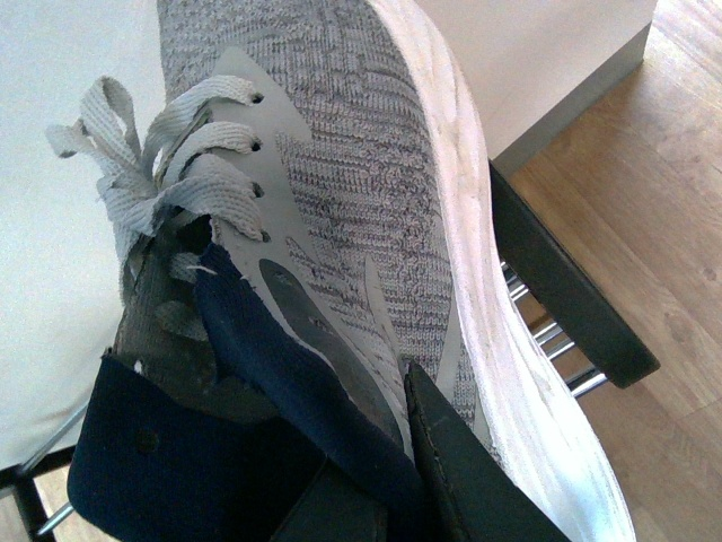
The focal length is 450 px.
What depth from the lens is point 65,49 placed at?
0.175 metres

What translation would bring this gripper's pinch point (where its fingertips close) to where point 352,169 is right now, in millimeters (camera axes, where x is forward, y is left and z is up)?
(12, 10, 49)

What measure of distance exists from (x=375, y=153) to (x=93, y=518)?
0.316 feet

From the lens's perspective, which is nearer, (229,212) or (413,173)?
(229,212)

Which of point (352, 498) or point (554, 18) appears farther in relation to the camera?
point (554, 18)

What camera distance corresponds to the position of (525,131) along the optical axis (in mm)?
583

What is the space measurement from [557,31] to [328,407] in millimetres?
455

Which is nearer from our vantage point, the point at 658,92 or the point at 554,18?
the point at 554,18

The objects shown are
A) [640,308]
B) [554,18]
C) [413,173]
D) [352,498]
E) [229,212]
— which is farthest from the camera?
[640,308]

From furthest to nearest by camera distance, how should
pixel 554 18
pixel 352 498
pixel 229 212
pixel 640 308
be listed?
pixel 640 308
pixel 554 18
pixel 229 212
pixel 352 498

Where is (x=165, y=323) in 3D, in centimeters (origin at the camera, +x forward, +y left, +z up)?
(8.6, 3.8, -0.9)

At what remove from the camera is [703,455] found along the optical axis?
577mm

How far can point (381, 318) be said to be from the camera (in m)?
0.101

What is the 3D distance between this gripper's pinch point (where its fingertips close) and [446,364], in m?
0.015

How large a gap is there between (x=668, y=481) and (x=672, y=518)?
4.7cm

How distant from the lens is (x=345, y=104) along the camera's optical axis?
115 millimetres

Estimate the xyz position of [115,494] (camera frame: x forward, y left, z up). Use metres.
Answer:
(0.077, 0.042, -0.037)

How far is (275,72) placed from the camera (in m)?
0.112

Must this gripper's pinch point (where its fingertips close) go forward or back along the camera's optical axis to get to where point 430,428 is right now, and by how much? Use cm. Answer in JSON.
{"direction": "back", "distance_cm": 2.7}

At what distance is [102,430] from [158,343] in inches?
0.69

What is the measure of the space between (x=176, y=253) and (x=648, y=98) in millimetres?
752

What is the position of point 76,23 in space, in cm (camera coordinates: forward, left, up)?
(16.9, 10.8, 9.6)

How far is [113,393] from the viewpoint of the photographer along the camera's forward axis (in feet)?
0.270

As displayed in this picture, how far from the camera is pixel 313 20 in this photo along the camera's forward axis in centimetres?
11.7

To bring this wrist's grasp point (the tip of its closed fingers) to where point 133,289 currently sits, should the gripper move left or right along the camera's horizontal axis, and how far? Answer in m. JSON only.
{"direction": "left", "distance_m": 0.053}

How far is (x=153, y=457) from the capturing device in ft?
0.262

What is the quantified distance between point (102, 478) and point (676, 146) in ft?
2.487
